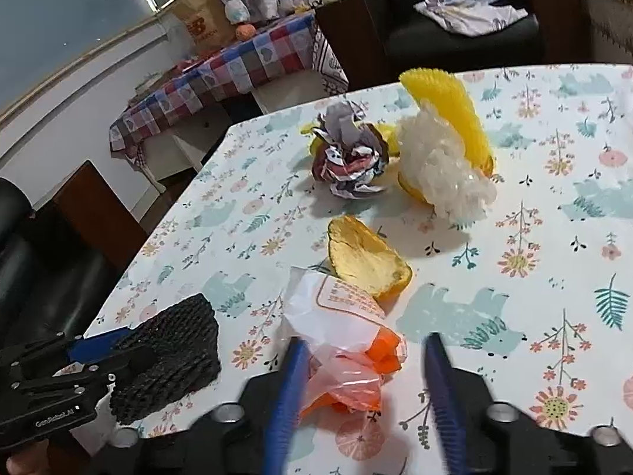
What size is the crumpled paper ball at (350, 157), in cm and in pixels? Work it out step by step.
Actual span ≈ 6.9 cm
Opposite edges: (350, 104), (350, 199)
Span in pixels = 199 − 104 = 95 px
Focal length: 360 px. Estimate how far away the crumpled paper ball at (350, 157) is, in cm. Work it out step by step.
Depth = focal length × actual span / span in pixels = 360 × 6.9 / 95 = 26.1 cm
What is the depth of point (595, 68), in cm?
28.0
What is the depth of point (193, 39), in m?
1.42
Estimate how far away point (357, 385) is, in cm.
13.6
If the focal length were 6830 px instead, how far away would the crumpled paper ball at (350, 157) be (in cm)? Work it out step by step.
Depth = focal length × actual span / span in pixels = 6830 × 6.9 / 95 = 496.1 cm
